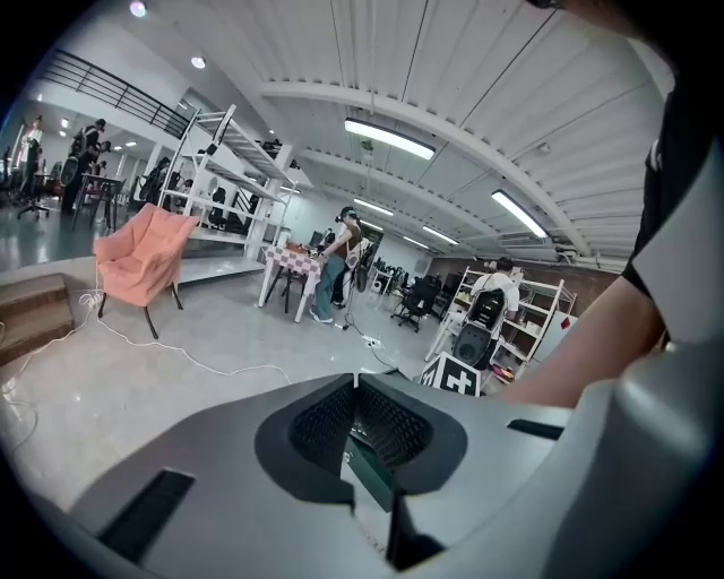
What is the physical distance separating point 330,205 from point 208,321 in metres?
4.659

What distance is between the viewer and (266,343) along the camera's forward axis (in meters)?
1.375

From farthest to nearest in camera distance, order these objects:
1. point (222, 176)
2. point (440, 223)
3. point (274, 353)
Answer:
point (440, 223) > point (222, 176) > point (274, 353)

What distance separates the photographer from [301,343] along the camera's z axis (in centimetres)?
160.0

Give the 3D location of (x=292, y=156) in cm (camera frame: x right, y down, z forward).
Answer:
(-133.5, -273.3, 285.4)

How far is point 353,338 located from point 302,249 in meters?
1.313

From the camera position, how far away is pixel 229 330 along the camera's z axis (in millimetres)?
1288

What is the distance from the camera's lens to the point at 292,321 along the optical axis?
1.923m

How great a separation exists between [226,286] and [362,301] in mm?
2767

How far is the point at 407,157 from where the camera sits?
2385 millimetres

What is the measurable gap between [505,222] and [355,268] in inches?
131.97

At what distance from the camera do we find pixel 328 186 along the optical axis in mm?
4694

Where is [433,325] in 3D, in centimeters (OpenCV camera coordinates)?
(207.9, 97.9, 436.6)

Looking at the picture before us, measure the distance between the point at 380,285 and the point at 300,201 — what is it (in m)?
3.677

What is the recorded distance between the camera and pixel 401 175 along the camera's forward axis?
3.052 meters

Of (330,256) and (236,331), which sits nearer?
(236,331)

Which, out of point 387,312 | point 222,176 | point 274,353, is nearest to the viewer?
point 274,353

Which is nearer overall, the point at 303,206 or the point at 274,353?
the point at 274,353

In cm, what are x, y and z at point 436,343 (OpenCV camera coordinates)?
(106.3, 73.1, 213.0)

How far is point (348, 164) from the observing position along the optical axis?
3.160m

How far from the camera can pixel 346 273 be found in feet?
6.991

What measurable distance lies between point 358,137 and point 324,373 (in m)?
3.378
